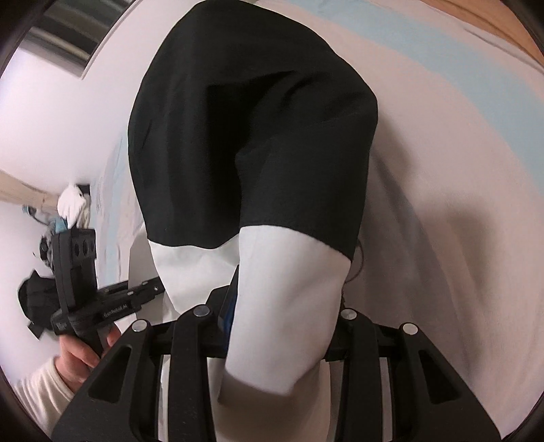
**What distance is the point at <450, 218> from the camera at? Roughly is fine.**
5 in

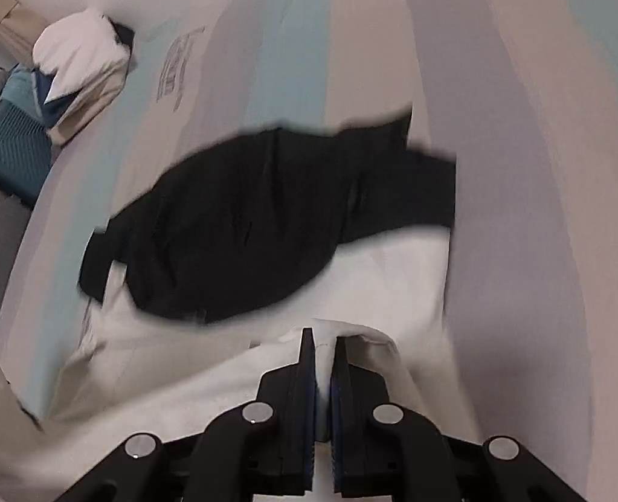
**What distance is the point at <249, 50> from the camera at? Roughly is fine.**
27 in

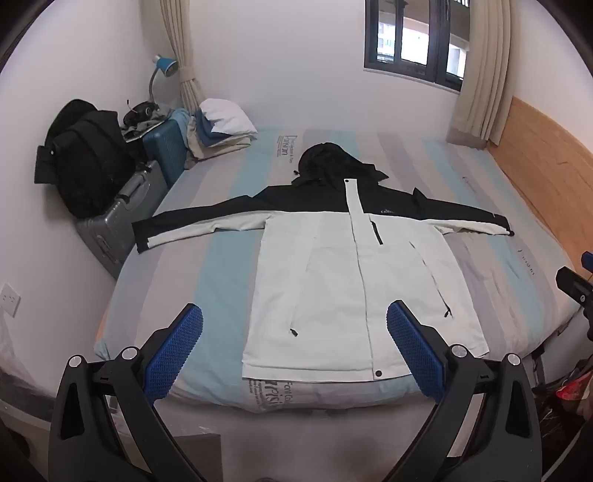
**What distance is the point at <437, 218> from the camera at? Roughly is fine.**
29 in

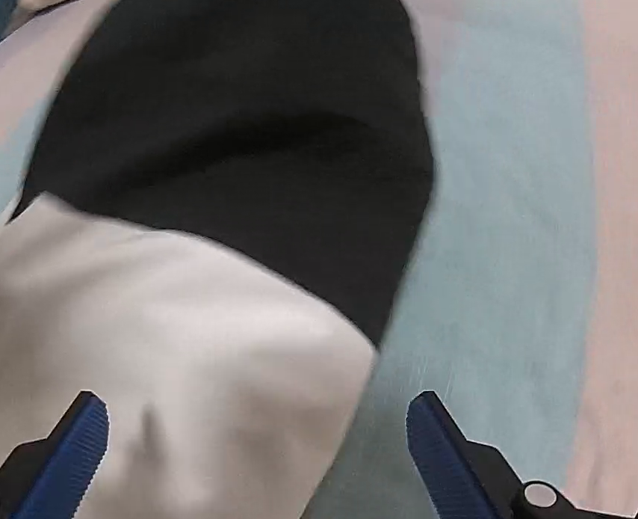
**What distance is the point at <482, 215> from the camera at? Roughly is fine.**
11 in

